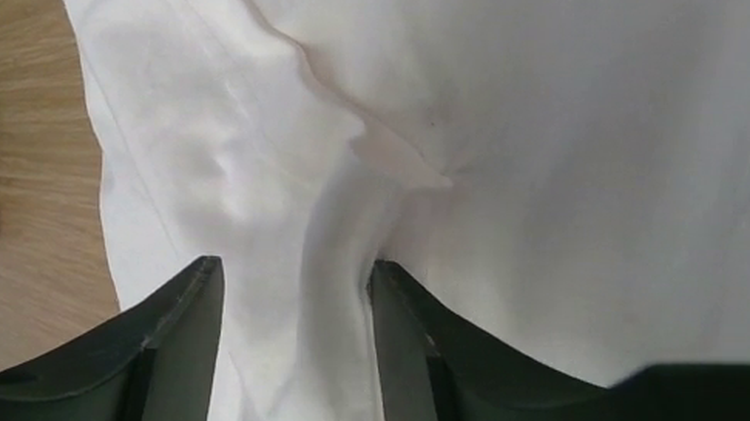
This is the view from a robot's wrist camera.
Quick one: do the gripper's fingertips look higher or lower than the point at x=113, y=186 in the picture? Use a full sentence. In the picture, the gripper's fingertips appear lower than the point at x=113, y=186.
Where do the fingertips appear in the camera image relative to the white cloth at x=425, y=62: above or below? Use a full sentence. In the camera image, the fingertips are below the white cloth at x=425, y=62.
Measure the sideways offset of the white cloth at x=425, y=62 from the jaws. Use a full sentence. The lateral shift required before the jaws line up with the white cloth at x=425, y=62 is 3.2 cm right.
